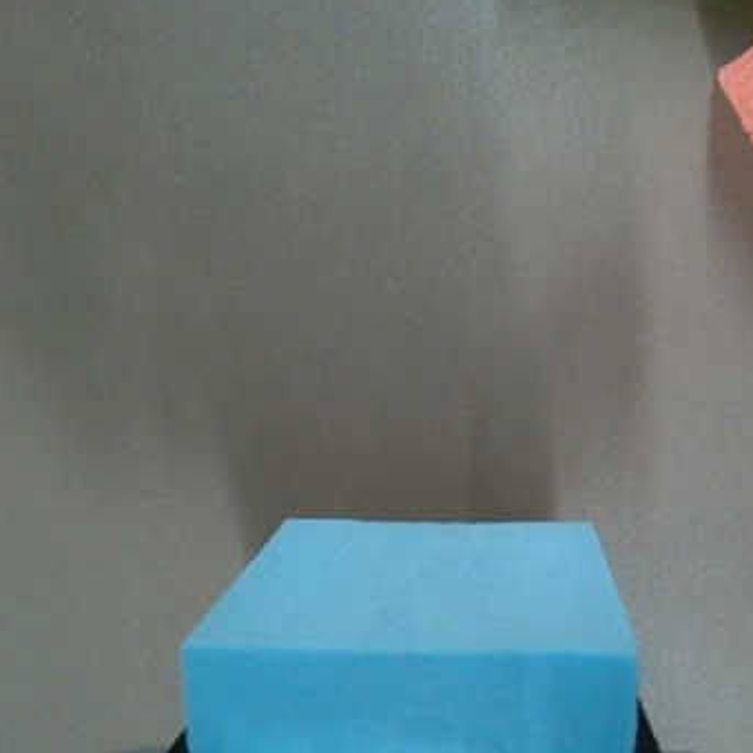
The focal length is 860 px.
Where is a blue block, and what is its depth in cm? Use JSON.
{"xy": [415, 689], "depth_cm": 10.6}
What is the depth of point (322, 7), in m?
0.18
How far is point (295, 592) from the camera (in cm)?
12.3
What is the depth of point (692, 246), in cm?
19.0
